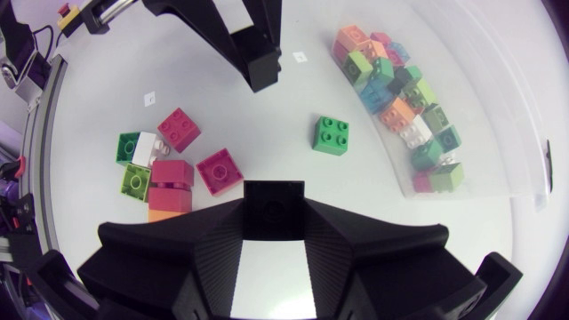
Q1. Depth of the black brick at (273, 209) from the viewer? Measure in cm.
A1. Maybe 10.2 centimeters.

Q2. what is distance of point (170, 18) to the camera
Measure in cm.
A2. Its depth is about 25.5 centimeters.

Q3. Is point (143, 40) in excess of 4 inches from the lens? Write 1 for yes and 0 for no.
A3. 1

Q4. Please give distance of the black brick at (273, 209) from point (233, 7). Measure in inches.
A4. approx 12.8 inches

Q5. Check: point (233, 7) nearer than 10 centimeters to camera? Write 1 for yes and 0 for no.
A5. 0

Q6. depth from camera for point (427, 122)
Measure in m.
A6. Roughly 0.140 meters from the viewpoint.

